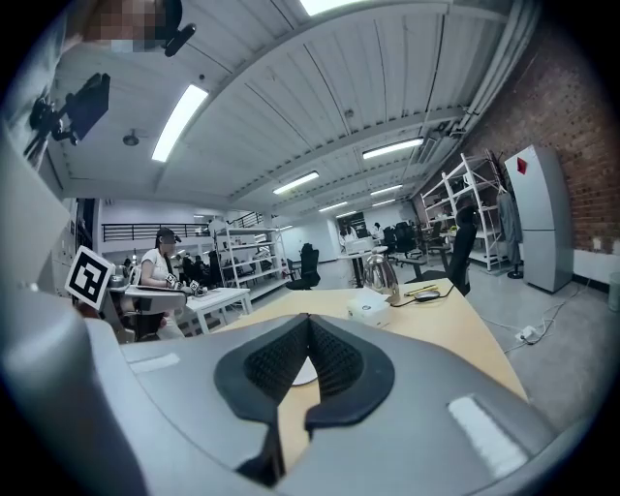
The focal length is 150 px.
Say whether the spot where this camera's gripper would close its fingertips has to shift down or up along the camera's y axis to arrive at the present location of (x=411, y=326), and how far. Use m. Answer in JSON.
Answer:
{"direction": "down", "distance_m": 0.196}

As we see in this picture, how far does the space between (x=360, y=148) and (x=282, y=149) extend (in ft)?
5.364

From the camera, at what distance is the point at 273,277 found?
4984 millimetres

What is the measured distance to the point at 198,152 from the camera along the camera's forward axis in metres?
1.746

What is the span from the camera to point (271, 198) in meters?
4.420

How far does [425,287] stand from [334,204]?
477.1 centimetres

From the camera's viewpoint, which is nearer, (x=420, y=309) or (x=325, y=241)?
(x=420, y=309)

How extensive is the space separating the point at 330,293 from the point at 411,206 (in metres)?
5.082

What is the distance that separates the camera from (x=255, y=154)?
89.80 inches

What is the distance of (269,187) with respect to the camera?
12.068ft

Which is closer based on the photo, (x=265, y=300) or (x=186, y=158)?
(x=186, y=158)

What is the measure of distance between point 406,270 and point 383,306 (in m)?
3.273

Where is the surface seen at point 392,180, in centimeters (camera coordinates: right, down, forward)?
(279.8, -217.5, 442.1)

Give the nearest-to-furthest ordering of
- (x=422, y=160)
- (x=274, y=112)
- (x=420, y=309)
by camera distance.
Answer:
(x=420, y=309)
(x=274, y=112)
(x=422, y=160)

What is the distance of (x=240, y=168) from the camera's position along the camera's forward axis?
2.535m

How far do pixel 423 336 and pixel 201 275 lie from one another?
188.92 inches

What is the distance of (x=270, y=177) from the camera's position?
9.411 feet

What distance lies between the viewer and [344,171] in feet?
12.068

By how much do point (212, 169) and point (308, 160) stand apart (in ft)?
5.987

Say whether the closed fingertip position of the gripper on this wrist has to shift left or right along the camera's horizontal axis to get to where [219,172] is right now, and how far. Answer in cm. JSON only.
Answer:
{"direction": "left", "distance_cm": 179.3}

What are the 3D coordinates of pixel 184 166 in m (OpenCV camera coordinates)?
(-2.174, -1.346, 1.887)

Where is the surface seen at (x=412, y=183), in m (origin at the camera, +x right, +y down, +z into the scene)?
(3.411, -2.046, 4.178)

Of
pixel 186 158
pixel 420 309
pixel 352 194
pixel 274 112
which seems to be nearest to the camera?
pixel 420 309

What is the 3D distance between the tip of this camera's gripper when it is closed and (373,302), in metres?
0.405

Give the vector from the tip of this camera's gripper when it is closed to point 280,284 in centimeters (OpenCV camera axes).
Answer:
(-86.3, 109.3, 396.2)

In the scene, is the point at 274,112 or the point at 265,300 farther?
the point at 265,300

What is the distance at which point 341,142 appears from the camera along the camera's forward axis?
2285 mm
